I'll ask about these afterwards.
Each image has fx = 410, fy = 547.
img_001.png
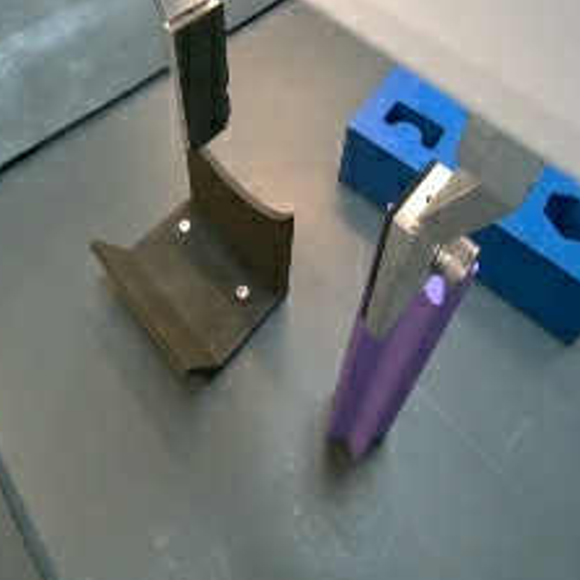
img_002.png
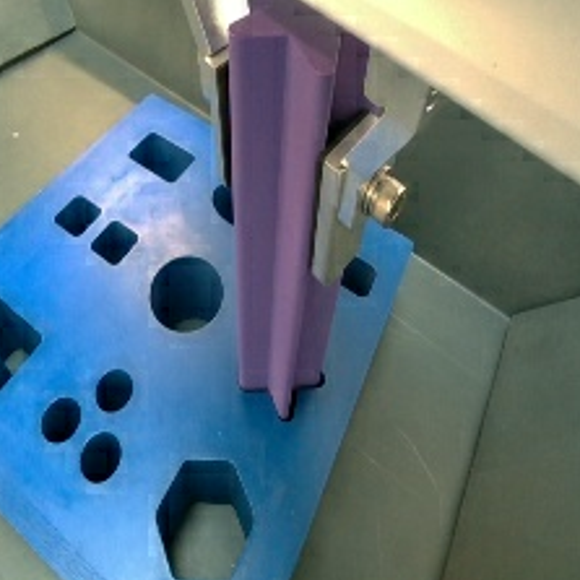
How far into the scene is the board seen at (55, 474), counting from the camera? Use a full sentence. The board seen at (55, 474) lies at roughly 17.7 centimetres from the camera.
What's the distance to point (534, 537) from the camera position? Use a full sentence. Point (534, 537) lies at roughly 20.6 centimetres from the camera.
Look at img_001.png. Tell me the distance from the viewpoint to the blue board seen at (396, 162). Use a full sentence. Relative to the camera, the blue board seen at (396, 162) sits at a depth of 35.9 centimetres.
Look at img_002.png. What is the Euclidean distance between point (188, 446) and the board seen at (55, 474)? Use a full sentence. Going straight from point (188, 446) to the board seen at (55, 474) covers 6.0 centimetres.
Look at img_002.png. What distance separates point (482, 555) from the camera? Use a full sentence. Measured from the camera, point (482, 555) is 21.5 centimetres away.
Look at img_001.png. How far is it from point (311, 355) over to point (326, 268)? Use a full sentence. The distance of point (311, 355) from point (326, 268) is about 6.7 centimetres.
